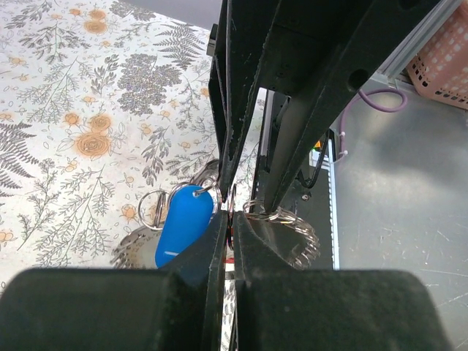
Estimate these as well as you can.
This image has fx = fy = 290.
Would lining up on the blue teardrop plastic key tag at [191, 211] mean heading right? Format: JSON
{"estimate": false}
